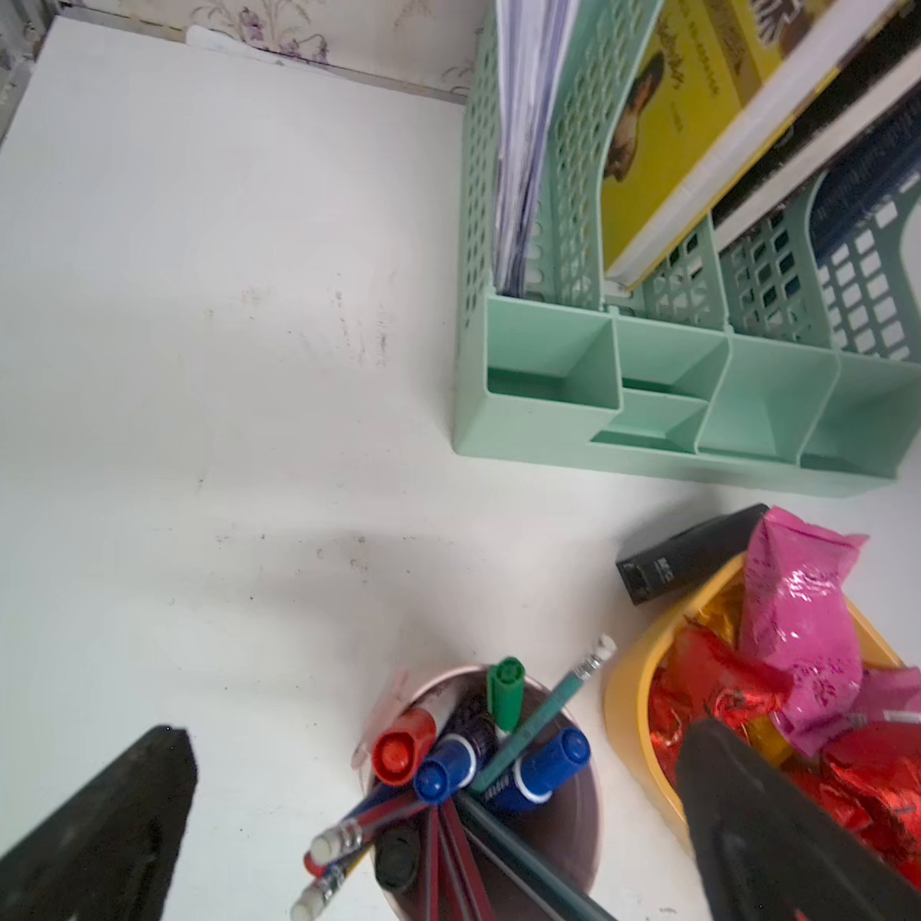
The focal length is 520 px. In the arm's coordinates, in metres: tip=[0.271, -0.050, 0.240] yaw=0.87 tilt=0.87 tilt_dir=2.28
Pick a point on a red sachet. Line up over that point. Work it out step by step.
Red sachet: at (881, 759)
Where the gripper would land: (369, 698)
Offset right in the picture ~ 0.241 m
Offset up in the picture ~ -0.025 m
Picture right, in the arm's axes = (cos(yaw), sin(yaw)) = (cos(0.87), sin(0.87)) = (0.645, 0.764)
Picture up, in the arm's axes = (-sin(yaw), cos(yaw)) = (-0.764, 0.645)
Move = offset right * picture right + offset up * picture up = 0.241 * (0.645, 0.764) + (-0.025) * (-0.764, 0.645) = (0.175, 0.168) m
Goal = tip + move = (0.271, -0.050) + (0.175, 0.168) = (0.446, 0.118) m
Length of the move = sqrt(0.175**2 + 0.168**2) = 0.243 m
Lined up already (within 0.02 m)? 0.243 >= 0.02, so no
